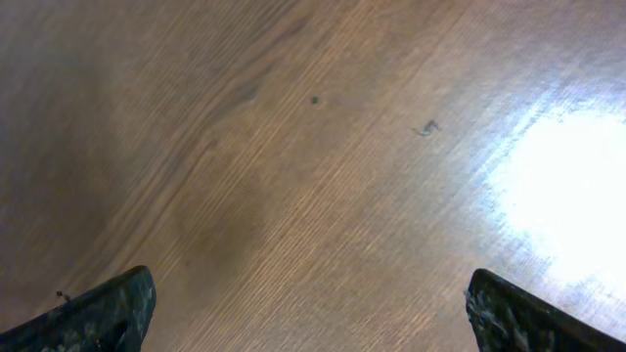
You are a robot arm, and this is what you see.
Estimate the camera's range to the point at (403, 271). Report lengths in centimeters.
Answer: Its depth is about 20.7 cm.
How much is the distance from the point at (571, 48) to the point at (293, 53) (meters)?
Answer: My estimate is 0.170 m.
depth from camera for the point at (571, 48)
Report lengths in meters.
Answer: 0.192 m from the camera.
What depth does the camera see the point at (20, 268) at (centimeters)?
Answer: That's 22.8 cm.
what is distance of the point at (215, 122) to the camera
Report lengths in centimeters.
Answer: About 21.1 cm from the camera.
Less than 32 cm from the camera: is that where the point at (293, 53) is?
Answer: Yes
